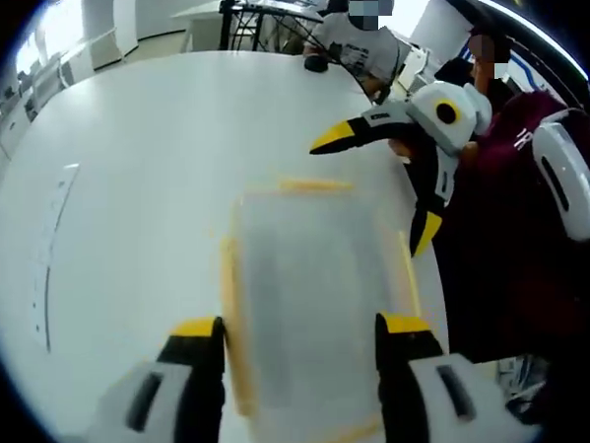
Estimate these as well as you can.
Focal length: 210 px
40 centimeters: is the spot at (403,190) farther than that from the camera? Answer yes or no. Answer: no
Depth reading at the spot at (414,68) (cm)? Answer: 225.5 centimeters
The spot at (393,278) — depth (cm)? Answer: 23.2 centimeters
